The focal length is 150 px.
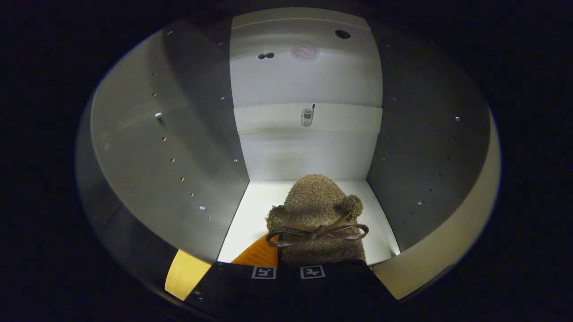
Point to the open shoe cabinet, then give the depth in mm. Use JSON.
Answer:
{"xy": [309, 154], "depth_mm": 359}

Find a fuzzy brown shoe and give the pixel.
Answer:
[315,198]

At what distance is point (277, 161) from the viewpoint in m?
0.376

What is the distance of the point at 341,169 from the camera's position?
0.383 meters

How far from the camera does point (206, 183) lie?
208mm

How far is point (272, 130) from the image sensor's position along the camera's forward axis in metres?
0.325

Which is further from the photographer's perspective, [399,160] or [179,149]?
[399,160]

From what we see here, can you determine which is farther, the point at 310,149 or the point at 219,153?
the point at 310,149

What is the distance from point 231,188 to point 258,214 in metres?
0.090

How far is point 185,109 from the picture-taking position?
14.6 cm

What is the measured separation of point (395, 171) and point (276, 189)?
0.960ft

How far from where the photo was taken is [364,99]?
265 mm

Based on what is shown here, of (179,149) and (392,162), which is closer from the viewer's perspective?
(179,149)

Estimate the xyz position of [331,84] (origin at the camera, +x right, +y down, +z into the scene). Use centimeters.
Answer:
(8.6, -19.9, 25.4)

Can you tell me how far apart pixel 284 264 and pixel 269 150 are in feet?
1.020

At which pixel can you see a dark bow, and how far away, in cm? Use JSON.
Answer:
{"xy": [318, 232], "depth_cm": 9.6}

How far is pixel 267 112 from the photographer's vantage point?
0.983 feet

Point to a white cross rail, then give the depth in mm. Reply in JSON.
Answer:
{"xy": [268, 119], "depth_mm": 309}

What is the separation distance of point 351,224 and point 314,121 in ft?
0.865

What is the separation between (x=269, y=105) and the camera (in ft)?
0.952

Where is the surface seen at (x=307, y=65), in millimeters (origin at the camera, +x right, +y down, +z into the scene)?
(35, -239, 232)
